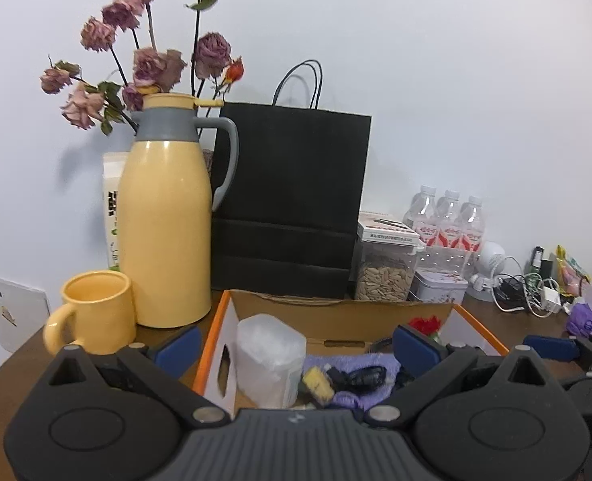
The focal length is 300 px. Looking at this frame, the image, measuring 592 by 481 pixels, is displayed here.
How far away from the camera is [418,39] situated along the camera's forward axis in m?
0.51

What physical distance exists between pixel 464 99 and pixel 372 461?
0.72 m

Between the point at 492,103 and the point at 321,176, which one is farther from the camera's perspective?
the point at 492,103

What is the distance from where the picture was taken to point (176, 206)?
347mm

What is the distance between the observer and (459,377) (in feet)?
0.24

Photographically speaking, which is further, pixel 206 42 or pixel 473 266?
pixel 473 266

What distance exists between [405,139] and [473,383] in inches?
22.88

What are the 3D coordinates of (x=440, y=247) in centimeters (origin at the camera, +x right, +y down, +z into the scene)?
(30.1, 1.2, 57.6)

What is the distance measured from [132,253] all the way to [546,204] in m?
0.94

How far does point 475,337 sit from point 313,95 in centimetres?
50.5

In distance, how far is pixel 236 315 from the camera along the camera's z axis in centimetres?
36.8

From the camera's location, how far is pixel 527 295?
0.57 metres

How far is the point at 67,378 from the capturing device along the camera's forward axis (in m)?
0.07

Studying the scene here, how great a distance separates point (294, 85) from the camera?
1.771 ft

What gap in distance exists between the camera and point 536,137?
0.56 meters

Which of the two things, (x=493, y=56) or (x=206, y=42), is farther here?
(x=493, y=56)

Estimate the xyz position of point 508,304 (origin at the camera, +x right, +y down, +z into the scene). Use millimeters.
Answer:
(502, 145, 568)

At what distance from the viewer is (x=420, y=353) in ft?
0.35

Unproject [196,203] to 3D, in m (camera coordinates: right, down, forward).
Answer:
(-0.127, -0.047, 0.366)

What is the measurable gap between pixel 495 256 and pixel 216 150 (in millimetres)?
615

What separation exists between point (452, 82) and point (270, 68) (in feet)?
1.30

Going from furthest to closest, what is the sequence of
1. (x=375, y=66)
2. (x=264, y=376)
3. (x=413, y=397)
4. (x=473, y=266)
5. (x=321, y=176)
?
(x=473, y=266) → (x=375, y=66) → (x=321, y=176) → (x=264, y=376) → (x=413, y=397)

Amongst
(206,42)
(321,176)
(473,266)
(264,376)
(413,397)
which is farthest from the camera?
(473,266)
